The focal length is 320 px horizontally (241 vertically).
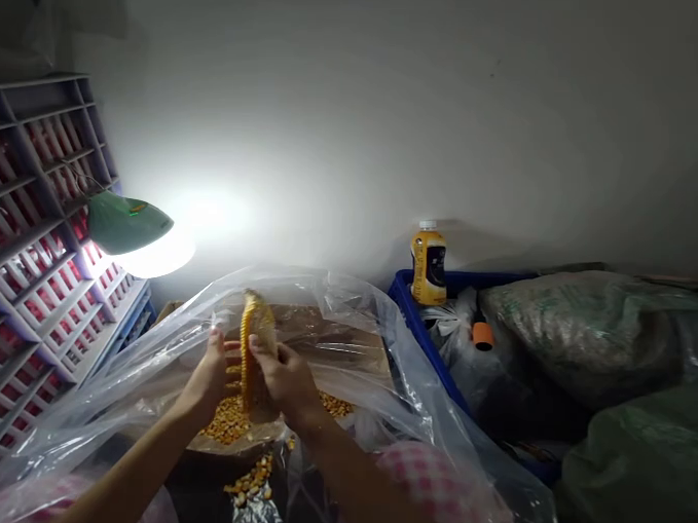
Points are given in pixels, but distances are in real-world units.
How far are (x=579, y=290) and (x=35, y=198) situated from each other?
0.79 m

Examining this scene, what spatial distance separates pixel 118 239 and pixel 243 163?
0.41m

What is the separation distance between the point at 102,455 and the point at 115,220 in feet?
1.06

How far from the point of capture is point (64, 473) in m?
0.26

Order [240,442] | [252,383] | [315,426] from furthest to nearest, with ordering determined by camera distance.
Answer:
[240,442] > [252,383] > [315,426]

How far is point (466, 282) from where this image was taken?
0.81 m

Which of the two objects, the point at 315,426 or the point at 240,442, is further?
the point at 240,442

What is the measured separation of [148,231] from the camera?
36.6 centimetres

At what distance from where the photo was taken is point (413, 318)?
0.63 meters

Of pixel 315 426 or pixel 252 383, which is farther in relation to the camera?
pixel 252 383

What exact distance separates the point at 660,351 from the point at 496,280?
32.0cm

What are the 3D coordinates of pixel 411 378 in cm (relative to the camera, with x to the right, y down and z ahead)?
(7.6, 19.5, 43.7)

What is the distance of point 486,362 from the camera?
1.948 feet

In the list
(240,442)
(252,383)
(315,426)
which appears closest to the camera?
(315,426)

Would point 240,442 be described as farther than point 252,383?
Yes

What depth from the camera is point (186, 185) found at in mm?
590

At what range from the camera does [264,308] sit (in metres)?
0.37

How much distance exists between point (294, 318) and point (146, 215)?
44.4 centimetres

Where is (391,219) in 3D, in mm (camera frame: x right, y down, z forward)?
(115, -156, 918)

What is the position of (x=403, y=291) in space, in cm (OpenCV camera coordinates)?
(10.6, 8.0, 68.4)

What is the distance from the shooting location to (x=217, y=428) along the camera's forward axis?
639 millimetres

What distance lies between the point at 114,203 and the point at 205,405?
0.30 metres

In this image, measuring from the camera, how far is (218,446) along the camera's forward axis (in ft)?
1.49
